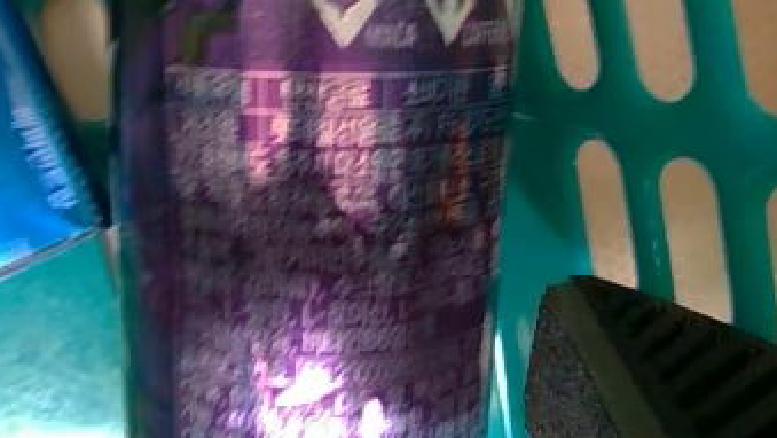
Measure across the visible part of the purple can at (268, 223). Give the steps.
Actual span ≈ 5.2 cm
Edges: (118, 223), (500, 223)
Span in pixels = 500 − 118 = 382 px
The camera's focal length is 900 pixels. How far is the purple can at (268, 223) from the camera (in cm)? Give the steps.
Distance = focal length × actual span / span in pixels = 900 × 5.2 / 382 = 12.3 cm
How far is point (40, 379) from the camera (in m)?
0.165
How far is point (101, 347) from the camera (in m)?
0.166
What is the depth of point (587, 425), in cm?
9.7
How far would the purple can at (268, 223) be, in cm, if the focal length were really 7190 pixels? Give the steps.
Distance = focal length × actual span / span in pixels = 7190 × 5.2 / 382 = 97.9 cm
